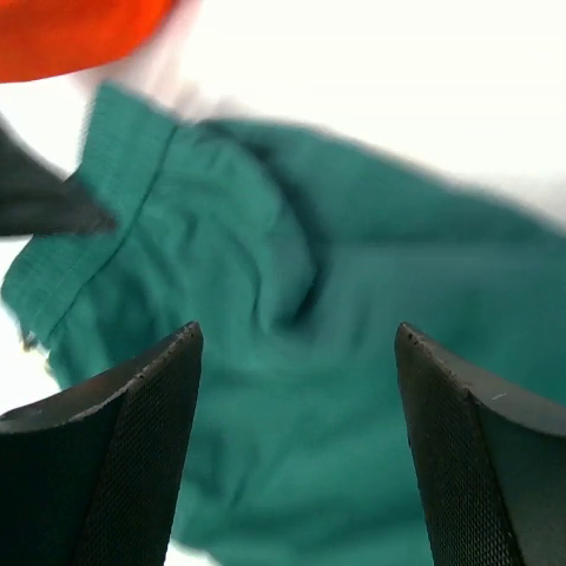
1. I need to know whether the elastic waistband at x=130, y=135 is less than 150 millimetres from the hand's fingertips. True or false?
false
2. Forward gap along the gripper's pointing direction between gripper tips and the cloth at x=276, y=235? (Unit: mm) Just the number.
120
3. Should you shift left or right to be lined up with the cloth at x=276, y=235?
left
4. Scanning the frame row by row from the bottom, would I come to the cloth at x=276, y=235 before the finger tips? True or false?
false
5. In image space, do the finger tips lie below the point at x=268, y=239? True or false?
true
